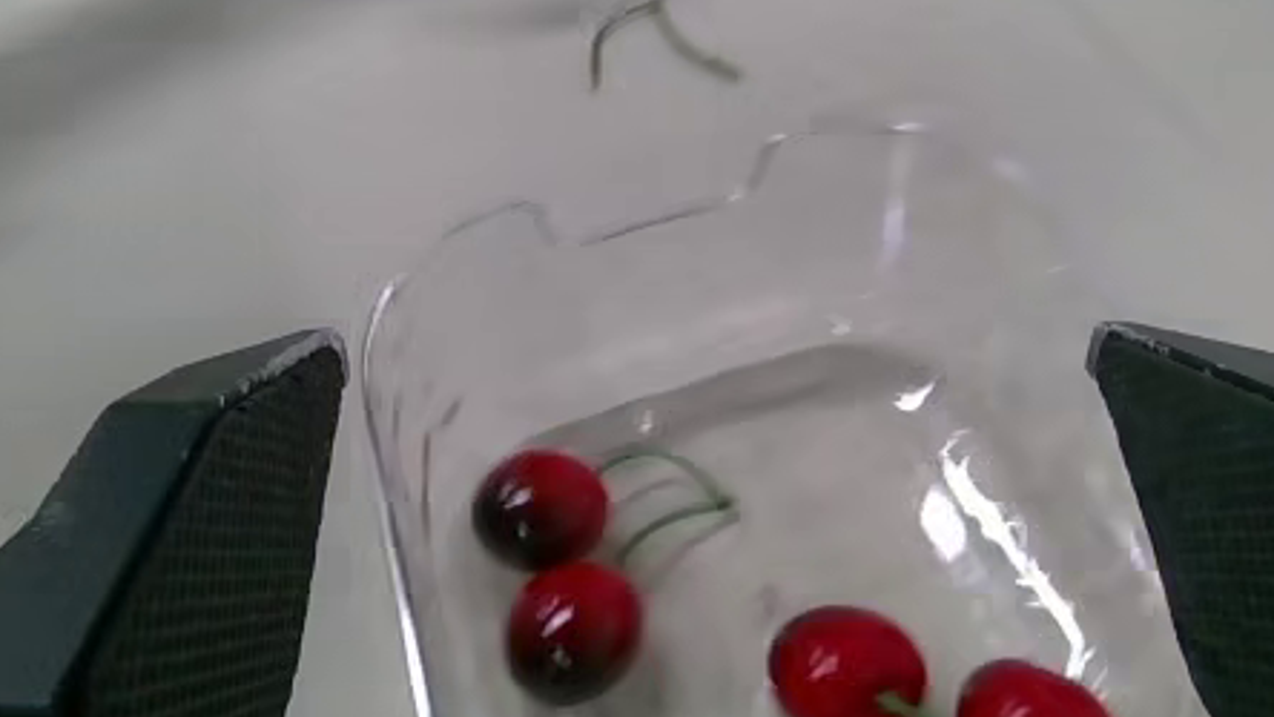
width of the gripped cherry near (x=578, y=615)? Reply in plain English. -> That'd be about 1.1 inches.
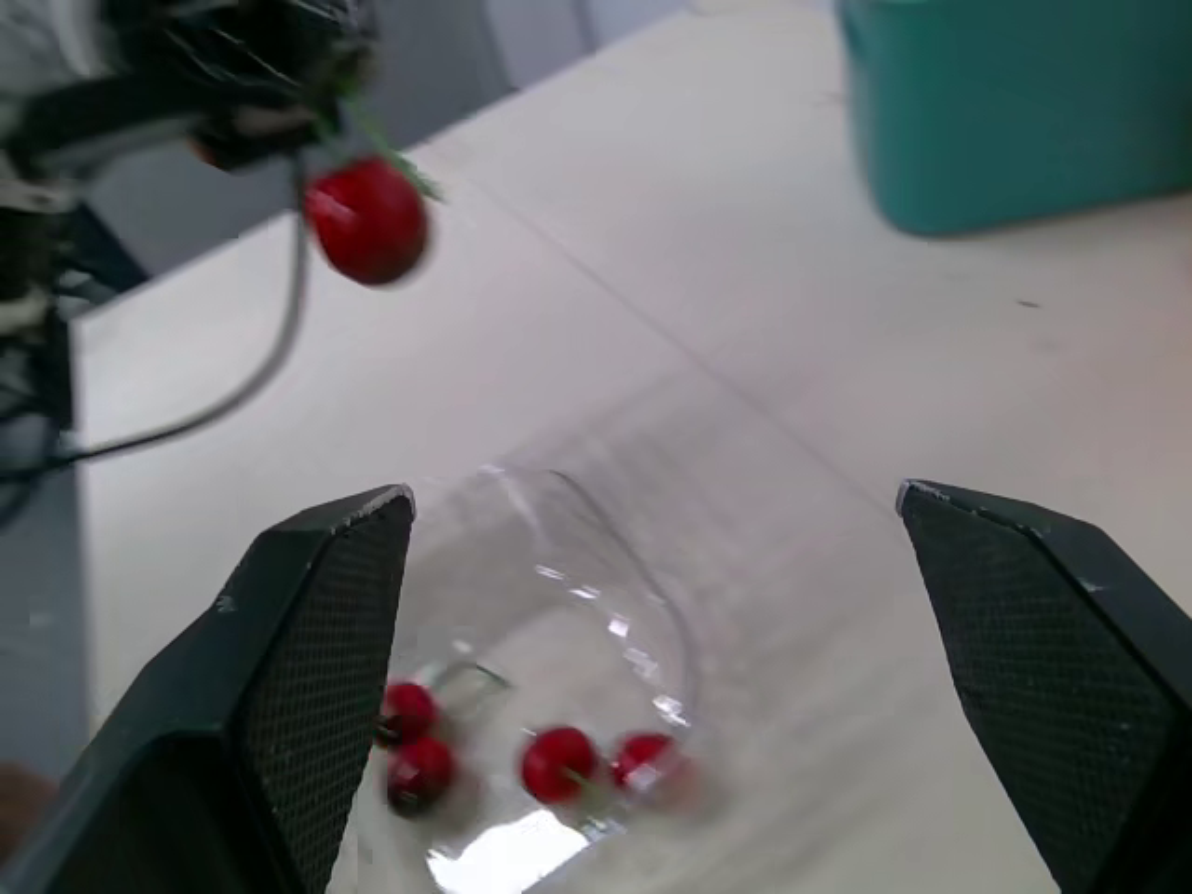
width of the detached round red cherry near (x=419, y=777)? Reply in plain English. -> That'd be about 1.0 inches.
